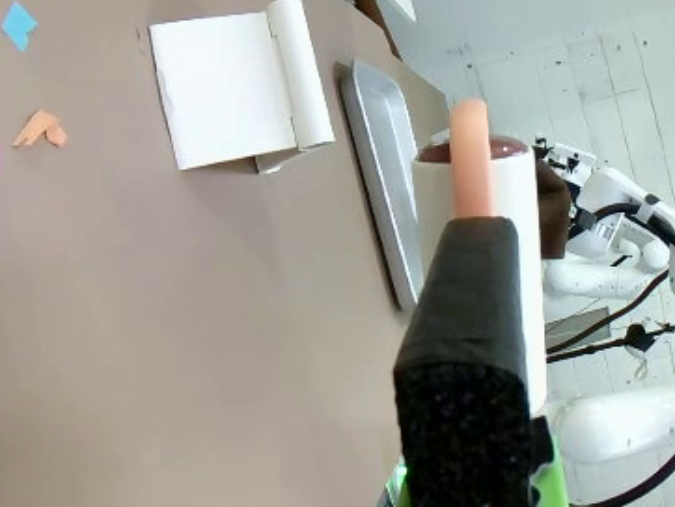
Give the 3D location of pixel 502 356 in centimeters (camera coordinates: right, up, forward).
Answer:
(2.3, -1.5, 9.3)

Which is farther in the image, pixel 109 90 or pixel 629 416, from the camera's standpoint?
pixel 629 416

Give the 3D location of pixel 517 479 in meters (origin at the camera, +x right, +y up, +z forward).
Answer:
(0.026, -0.033, 0.092)

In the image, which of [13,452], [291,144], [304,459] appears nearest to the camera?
[13,452]

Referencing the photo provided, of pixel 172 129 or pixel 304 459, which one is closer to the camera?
pixel 172 129

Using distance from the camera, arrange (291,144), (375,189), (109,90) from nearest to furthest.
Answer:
(109,90) → (291,144) → (375,189)

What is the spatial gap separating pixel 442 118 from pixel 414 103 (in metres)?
0.55

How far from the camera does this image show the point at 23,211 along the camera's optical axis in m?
0.30

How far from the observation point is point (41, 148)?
315mm

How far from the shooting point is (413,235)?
1055mm

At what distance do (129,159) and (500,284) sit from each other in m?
0.32

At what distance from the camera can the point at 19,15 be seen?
1.020 ft

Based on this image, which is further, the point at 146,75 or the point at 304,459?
the point at 304,459

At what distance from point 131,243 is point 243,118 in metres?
0.13

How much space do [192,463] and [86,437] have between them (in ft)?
0.29

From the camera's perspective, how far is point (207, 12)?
52.7 centimetres

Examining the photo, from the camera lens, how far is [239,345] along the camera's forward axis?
1.529ft

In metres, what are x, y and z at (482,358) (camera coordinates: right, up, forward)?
(0.020, -0.015, 0.091)

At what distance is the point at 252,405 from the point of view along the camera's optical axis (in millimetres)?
461

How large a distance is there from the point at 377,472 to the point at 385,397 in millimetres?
102

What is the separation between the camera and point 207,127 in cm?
44.4

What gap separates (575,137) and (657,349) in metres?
1.34

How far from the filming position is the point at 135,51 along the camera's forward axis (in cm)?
41.3
